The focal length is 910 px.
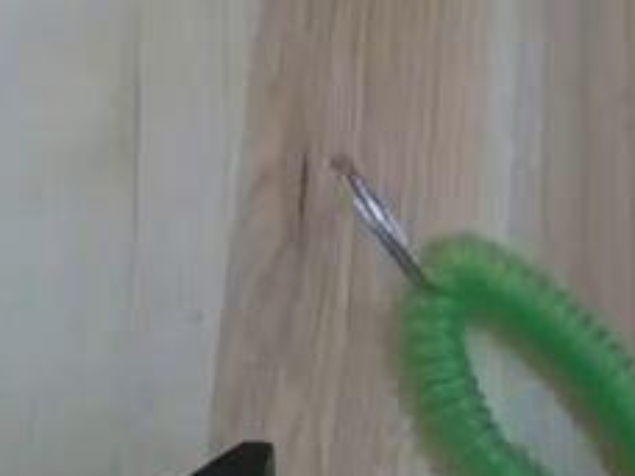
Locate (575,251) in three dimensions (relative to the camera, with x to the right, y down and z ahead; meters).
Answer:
(0.042, 0.002, 0.145)

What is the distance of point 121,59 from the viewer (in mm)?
149

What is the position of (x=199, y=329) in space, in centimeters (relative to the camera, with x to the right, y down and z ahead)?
(-1.7, 1.4, 13.6)

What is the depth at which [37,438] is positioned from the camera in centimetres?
12.9

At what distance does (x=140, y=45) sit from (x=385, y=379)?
0.07 meters

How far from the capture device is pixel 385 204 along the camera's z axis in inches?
5.70

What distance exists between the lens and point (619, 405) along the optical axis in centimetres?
13.5

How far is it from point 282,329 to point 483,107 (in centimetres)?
5.1

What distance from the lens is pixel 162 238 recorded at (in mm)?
140

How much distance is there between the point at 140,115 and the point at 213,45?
0.02 meters

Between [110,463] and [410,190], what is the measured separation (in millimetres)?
62

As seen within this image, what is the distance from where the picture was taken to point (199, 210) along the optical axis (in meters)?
0.14

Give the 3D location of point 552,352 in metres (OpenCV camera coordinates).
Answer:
(0.037, 0.018, 0.138)

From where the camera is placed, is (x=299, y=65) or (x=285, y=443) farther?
(x=299, y=65)

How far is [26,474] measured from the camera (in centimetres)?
12.7

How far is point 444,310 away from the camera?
137 mm

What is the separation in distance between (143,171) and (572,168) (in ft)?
0.23

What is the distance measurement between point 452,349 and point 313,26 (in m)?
0.06

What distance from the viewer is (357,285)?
14.0 cm
